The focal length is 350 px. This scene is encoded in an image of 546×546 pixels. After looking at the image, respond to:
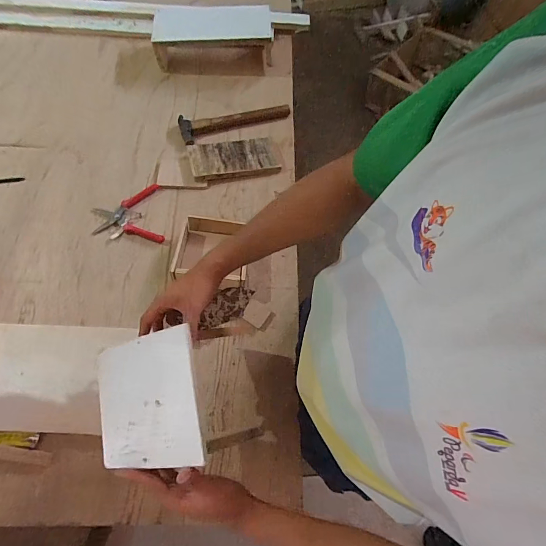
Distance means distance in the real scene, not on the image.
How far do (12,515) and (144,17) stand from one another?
1318 mm

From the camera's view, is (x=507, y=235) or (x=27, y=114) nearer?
(x=507, y=235)

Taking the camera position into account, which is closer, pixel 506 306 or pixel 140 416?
pixel 506 306

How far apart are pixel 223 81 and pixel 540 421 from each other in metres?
1.08

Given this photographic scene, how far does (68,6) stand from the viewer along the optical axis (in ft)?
3.56

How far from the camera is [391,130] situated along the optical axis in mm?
369

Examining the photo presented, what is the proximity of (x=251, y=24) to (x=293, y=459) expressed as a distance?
1192 mm

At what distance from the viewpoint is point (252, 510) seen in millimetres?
405

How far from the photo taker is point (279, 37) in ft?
3.52

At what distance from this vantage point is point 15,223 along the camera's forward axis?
0.80m

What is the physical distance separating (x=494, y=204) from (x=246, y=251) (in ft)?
1.07

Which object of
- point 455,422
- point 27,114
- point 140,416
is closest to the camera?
point 455,422

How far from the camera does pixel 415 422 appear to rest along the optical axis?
25.1 centimetres

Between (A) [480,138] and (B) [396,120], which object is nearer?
(A) [480,138]

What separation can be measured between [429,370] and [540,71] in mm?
204

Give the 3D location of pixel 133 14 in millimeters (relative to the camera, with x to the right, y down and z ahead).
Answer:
(-439, -813, 1088)

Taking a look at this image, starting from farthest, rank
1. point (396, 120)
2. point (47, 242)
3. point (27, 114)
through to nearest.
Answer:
point (27, 114) > point (47, 242) > point (396, 120)

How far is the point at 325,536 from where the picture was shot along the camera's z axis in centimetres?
38.8

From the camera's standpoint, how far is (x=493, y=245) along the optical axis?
208 mm

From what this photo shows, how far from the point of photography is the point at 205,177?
2.769 ft

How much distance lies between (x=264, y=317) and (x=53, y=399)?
0.42 metres

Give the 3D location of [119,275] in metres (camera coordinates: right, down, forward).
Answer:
(-0.334, 0.006, 0.748)

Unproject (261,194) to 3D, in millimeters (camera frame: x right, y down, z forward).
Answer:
(-28, -195, 856)
